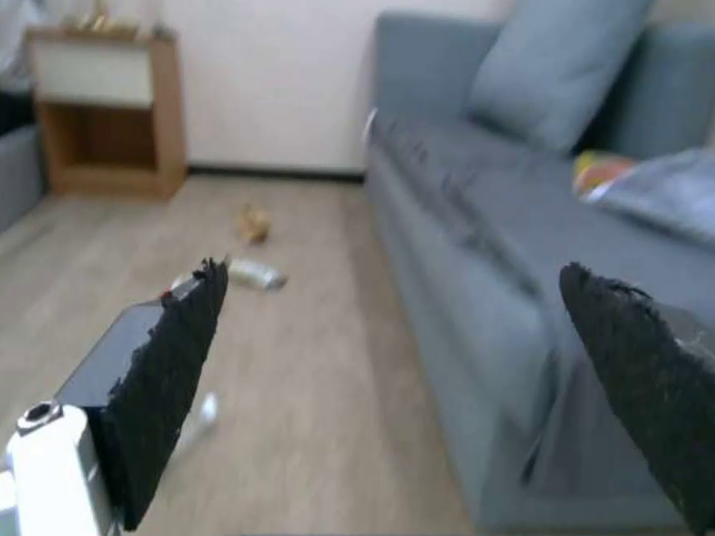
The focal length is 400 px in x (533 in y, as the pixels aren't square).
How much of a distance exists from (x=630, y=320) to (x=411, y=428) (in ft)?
2.305

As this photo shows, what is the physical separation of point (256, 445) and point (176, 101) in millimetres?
1348

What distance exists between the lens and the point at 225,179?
1821 mm

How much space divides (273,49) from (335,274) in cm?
93.5

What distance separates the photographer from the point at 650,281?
51.3cm

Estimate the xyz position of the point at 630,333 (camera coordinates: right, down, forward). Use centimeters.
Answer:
(6.4, 1.2, 9.2)

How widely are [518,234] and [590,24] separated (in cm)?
80.7

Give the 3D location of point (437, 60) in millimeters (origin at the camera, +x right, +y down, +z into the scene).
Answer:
(329, -640, 1647)

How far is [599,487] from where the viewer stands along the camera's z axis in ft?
1.643

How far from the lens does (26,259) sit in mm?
1112

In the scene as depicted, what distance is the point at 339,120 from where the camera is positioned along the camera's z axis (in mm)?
1846

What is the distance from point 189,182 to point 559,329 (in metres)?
1.644

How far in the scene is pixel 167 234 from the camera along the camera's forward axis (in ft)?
4.331

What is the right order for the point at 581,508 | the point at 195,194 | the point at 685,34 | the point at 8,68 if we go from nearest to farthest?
the point at 581,508, the point at 685,34, the point at 8,68, the point at 195,194

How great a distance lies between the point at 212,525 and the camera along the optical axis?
57.5cm

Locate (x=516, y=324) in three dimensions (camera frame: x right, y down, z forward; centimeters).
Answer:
(18.9, 5.1, 47.0)

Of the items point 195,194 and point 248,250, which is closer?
point 248,250

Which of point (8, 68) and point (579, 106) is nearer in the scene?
point (579, 106)

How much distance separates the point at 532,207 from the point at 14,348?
105.7 cm

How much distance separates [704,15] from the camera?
1092 millimetres

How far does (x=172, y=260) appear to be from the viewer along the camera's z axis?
1194mm

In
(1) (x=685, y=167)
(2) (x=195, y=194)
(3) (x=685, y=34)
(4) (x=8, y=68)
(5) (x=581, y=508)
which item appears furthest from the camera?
(2) (x=195, y=194)

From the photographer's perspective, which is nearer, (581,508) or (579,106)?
(581,508)
